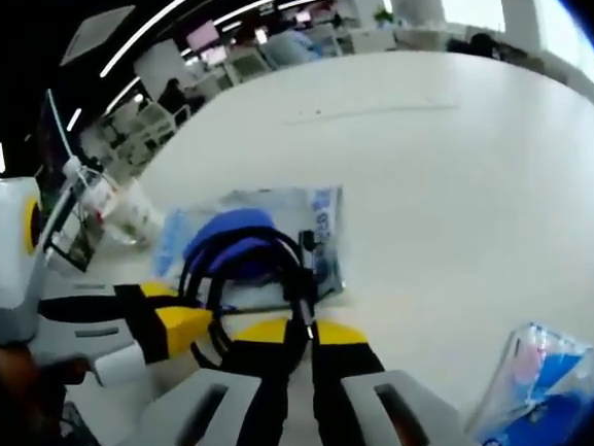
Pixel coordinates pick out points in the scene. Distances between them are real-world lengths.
Point <207, 227> is how far from point <124, 153>?
4568mm
In three-dimensional space, how far apart are point <480, 295> and point <298, 256>?
136mm
What's the straight distance from point <140, 267> over to point <229, 45>?
3458mm
What's the depth of point <204, 57> in this frame?
2394mm
